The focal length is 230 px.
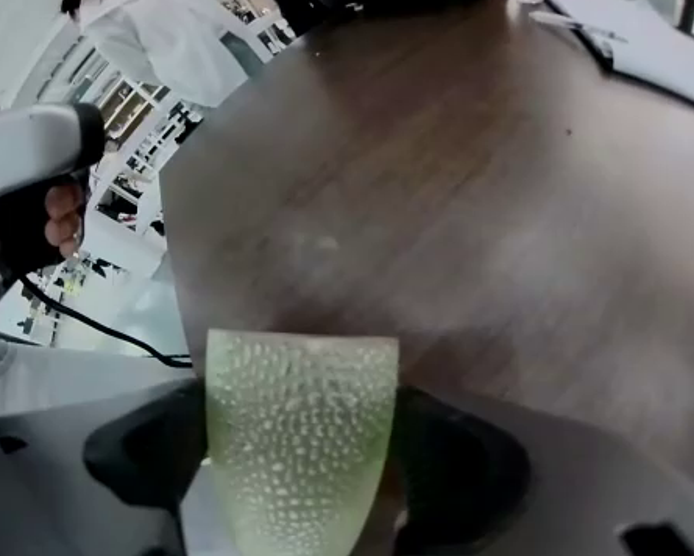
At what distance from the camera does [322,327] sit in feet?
0.457

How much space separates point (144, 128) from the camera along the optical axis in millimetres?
933

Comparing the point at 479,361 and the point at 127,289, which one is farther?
the point at 127,289

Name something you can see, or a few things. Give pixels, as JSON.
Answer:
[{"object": "cup", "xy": [301, 488]}]

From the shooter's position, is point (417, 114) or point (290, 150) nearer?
point (417, 114)

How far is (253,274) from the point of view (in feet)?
0.570

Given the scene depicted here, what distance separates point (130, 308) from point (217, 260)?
226.3 cm

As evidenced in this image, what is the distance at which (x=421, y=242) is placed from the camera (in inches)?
5.42

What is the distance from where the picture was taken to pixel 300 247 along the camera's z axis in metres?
0.167

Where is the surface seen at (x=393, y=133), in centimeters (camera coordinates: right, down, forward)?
(4.2, -11.7, 17.6)

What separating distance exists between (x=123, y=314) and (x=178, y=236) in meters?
2.274

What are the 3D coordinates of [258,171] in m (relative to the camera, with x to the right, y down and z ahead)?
(-0.093, -0.117, 0.226)

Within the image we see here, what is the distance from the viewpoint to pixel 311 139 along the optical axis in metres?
0.212

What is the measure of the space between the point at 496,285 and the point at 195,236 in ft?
0.901

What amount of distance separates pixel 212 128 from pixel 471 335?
494mm

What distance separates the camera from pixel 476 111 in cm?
15.6

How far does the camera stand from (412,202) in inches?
5.86

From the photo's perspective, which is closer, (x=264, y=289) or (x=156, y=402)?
(x=156, y=402)
